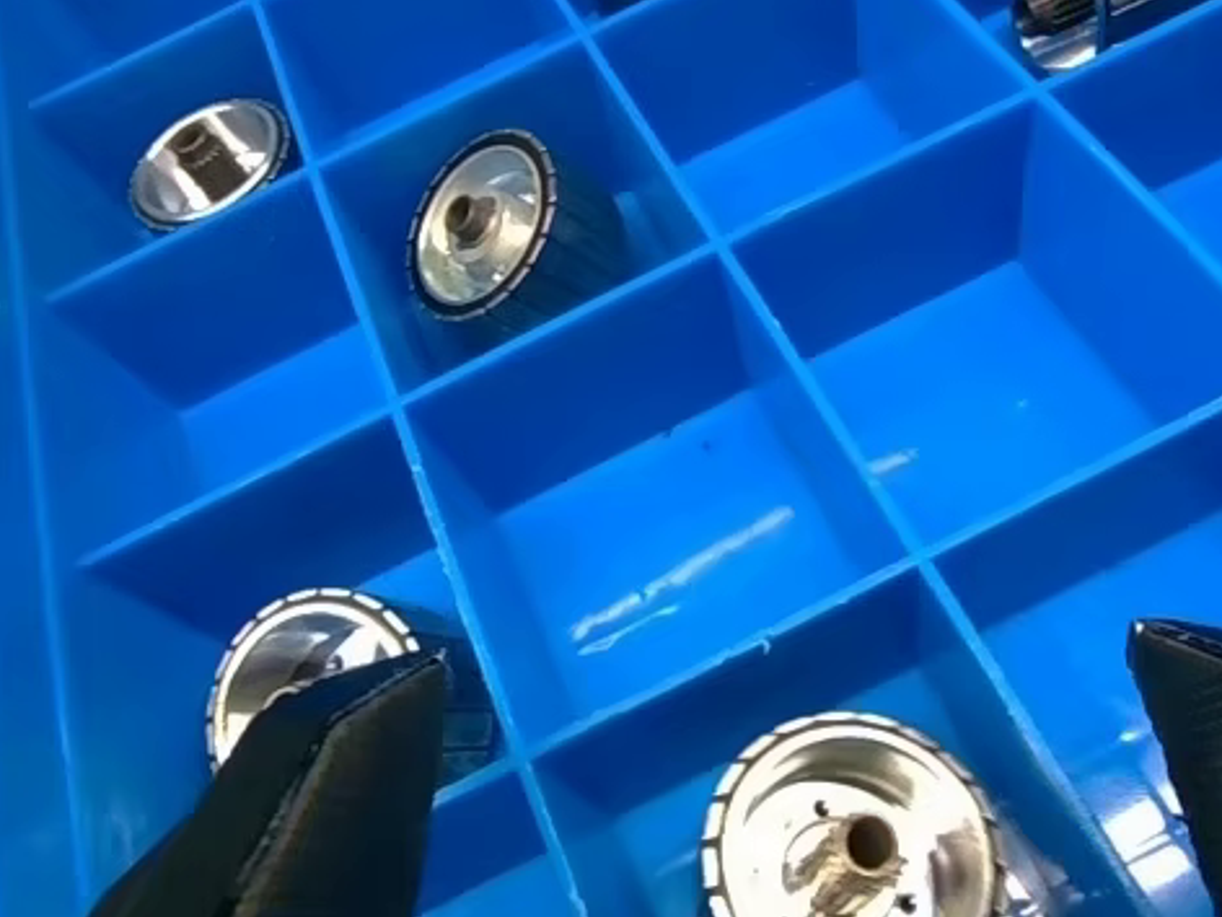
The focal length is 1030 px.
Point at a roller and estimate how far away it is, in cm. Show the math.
Location: (850, 874)
Edges: (702, 870), (1003, 870)
Span in pixels = 1003 − 702 = 301 px
Actual span ≈ 3.5 cm
Distance from the camera = focal length × actual span / span in pixels = 1030 × 3.5 / 301 = 12.0 cm
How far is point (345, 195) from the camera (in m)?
0.174
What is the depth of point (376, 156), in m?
0.173
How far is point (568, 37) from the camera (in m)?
0.174
